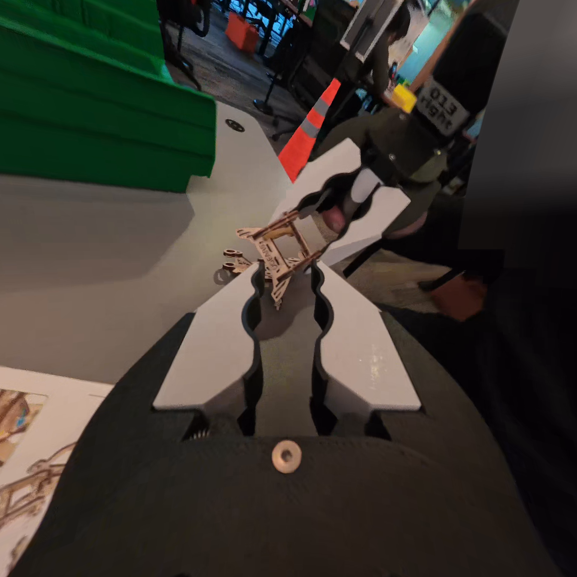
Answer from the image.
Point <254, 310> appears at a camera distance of 104 mm.
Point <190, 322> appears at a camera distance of 89 mm.
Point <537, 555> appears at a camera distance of 41 mm.
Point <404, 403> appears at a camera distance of 63 mm.
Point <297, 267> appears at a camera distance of 165 mm.
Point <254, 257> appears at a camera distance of 261 mm.
